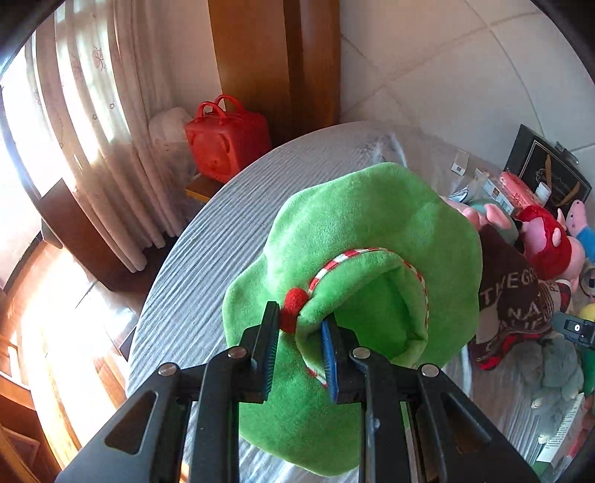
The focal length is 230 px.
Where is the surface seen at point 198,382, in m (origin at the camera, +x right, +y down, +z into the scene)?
(-0.035, 0.048, 0.067)

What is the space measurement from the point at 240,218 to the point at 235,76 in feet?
1.96

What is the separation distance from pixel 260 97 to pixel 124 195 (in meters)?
0.86

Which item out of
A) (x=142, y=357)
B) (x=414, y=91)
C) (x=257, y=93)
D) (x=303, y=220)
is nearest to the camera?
(x=303, y=220)

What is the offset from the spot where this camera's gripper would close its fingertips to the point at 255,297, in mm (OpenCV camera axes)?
(-25, -5, 10)

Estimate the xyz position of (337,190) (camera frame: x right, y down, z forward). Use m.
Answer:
(0.025, -0.036, 0.132)

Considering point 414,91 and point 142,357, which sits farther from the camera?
point 414,91

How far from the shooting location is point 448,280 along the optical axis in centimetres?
11.0

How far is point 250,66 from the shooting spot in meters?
0.53

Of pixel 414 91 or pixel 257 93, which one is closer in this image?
pixel 414 91

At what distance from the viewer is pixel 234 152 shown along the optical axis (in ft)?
1.82

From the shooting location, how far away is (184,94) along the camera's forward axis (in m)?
0.93

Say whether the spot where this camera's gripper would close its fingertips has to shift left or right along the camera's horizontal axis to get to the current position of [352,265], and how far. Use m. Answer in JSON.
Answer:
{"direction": "right", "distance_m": 0.027}

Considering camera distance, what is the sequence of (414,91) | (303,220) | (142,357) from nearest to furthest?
(303,220) < (142,357) < (414,91)

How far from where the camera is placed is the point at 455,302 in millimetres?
108

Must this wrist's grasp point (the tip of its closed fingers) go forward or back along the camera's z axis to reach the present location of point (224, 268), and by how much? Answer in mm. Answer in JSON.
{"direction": "forward", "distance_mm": 152}

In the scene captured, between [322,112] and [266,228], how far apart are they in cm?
48.9

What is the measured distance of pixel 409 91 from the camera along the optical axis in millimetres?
491

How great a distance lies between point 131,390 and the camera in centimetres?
17.5

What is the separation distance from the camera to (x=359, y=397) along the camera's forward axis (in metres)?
0.06

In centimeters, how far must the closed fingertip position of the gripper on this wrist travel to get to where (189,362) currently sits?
16.1

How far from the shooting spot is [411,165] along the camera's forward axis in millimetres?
423

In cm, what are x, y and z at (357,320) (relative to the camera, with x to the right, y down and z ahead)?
(3.2, 3.7, 11.2)

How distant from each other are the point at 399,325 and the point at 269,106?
0.73m

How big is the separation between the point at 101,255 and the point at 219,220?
4.066 feet

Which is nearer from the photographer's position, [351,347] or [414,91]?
[351,347]

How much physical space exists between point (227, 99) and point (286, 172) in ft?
1.25
